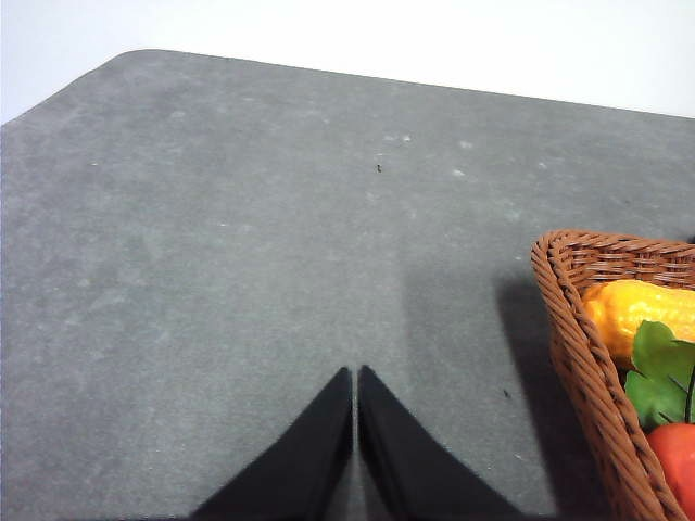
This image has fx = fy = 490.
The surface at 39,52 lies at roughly 69.5 centimeters from the camera.
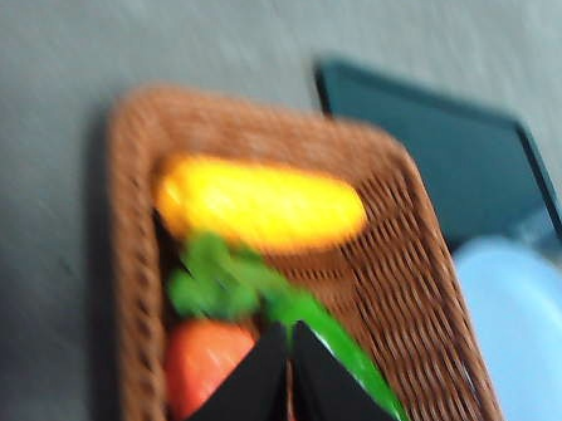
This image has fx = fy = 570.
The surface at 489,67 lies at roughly 64.6 centimeters from the camera.
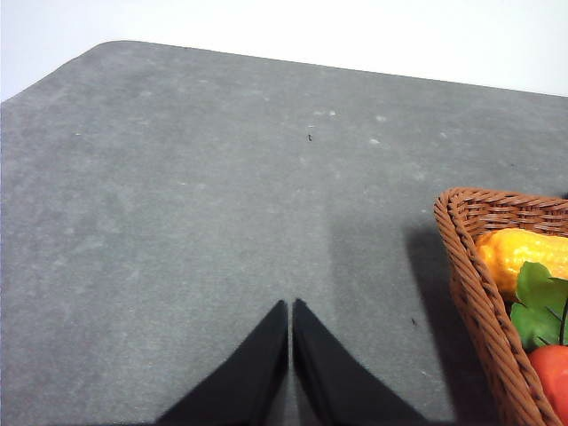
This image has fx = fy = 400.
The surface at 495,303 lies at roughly 20.3 centimeters from the camera.
